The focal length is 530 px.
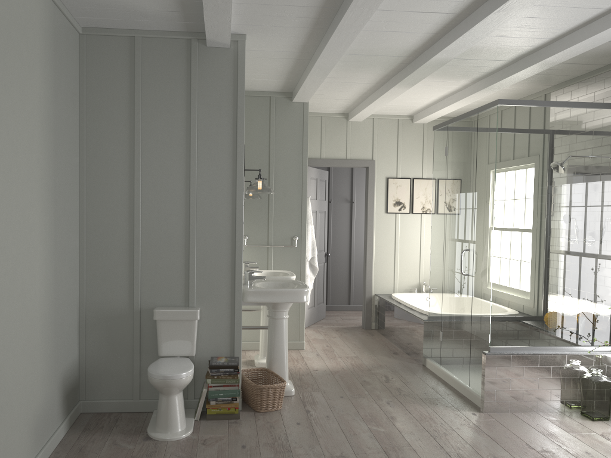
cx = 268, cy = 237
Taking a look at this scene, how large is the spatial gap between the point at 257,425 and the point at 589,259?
2.81 m

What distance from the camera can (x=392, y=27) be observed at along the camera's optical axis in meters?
3.64

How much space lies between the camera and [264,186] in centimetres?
394

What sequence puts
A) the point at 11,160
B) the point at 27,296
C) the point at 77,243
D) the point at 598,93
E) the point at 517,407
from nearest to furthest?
the point at 11,160 < the point at 27,296 < the point at 77,243 < the point at 517,407 < the point at 598,93

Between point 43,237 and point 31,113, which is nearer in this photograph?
point 31,113

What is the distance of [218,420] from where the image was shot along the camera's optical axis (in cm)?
377

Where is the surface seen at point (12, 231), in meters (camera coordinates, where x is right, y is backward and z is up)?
(-1.27, -2.60, 0.03)

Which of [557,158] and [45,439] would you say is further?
[557,158]

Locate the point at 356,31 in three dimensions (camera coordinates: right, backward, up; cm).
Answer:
(58, -346, 135)

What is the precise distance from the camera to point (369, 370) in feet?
16.6

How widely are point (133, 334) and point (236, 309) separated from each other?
78 centimetres

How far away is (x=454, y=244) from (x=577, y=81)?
6.29ft

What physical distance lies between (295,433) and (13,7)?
3000 millimetres

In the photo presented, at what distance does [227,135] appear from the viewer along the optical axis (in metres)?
3.87

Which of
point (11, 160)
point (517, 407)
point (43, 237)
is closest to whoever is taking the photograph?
point (11, 160)

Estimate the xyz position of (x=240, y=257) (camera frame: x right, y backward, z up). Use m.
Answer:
(-0.21, -3.90, -0.15)

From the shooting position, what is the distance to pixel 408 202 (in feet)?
22.4

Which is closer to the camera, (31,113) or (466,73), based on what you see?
(31,113)

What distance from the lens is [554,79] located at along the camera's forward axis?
4940mm

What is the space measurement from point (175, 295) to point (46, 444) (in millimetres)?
1272

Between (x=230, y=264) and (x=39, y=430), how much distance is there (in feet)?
5.37

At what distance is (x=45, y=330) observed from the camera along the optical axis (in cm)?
310

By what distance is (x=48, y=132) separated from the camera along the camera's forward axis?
10.2ft
